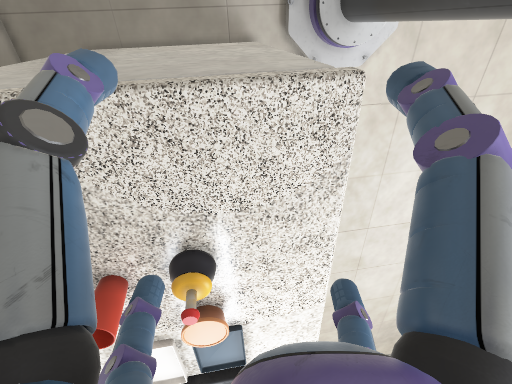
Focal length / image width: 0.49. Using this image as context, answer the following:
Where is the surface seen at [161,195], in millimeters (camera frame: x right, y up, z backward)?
(-167, -6, -458)

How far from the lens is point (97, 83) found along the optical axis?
0.107 metres

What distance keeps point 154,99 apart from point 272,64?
0.771 ft

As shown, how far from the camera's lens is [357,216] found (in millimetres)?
1814

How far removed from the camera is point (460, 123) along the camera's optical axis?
77 mm

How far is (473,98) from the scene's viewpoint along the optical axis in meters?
1.463

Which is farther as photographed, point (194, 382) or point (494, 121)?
point (194, 382)

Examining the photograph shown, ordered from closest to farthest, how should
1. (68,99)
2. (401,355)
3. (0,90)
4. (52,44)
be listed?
(401,355)
(68,99)
(0,90)
(52,44)

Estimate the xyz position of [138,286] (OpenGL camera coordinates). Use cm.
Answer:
(-8.9, -7.1, -19.6)

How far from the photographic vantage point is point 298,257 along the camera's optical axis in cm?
60.2

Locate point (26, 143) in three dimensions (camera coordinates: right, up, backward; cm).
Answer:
(-5.8, 1.2, -6.5)

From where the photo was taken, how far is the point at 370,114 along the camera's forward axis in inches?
55.74

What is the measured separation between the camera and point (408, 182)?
172.1 cm

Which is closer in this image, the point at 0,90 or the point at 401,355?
the point at 401,355

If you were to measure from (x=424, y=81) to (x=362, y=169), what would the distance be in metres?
1.615

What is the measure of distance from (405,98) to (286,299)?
660 mm

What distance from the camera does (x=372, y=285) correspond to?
7.536ft

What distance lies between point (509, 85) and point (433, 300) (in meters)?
2.070

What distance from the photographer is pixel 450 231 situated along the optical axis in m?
0.058

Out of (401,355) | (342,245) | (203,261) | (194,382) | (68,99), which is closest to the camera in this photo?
(401,355)

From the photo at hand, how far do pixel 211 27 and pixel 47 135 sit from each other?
4.035ft

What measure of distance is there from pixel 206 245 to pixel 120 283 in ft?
0.628

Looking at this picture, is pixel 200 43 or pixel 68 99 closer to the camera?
pixel 68 99
